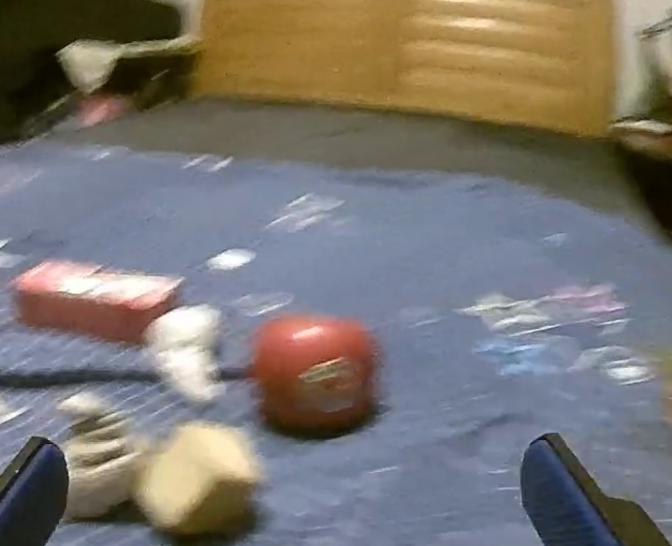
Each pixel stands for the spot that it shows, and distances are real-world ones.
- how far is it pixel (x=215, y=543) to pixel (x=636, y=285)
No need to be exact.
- approx. 21 inches
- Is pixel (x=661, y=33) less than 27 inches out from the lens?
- no
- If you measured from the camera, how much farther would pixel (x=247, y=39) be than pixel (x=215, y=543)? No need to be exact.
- approx. 69 inches
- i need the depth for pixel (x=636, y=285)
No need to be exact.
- approx. 23 inches
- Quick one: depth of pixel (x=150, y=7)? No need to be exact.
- approx. 79 inches
